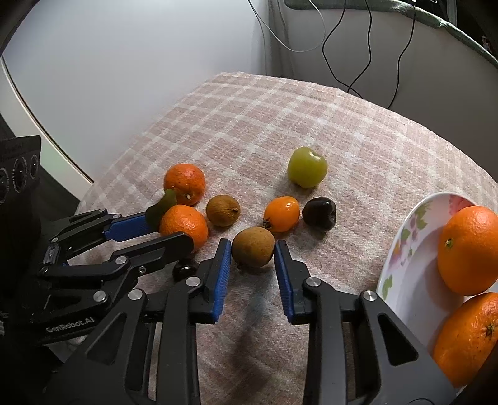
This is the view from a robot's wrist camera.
the small brown fruit at x=222, y=208 width across: 27 mm
